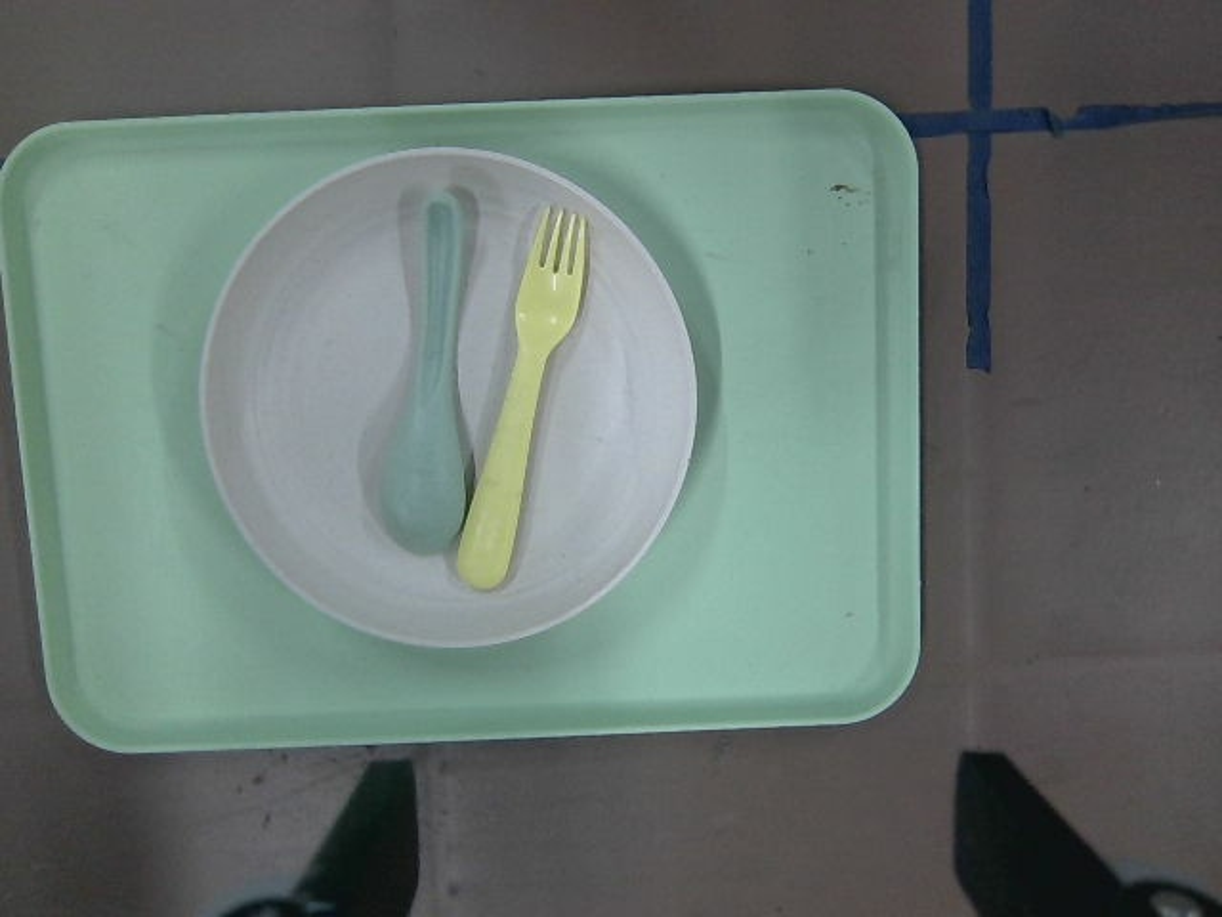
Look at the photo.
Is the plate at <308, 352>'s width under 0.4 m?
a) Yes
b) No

a

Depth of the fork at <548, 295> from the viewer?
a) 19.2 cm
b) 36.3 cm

b

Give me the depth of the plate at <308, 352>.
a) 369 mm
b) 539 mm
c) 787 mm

a

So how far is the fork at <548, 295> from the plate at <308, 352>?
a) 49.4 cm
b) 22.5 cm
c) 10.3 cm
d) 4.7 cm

c

